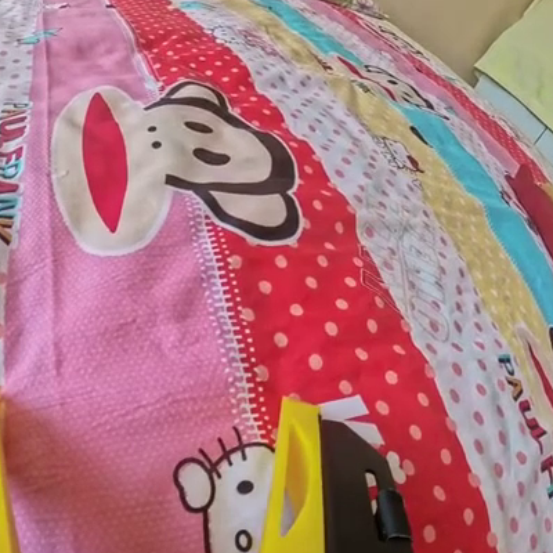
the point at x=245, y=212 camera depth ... 23.5cm.
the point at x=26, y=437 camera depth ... 11.2cm.
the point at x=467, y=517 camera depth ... 15.5cm.
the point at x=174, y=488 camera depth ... 12.1cm.
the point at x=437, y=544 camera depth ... 14.1cm.
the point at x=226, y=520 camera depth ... 12.0cm.
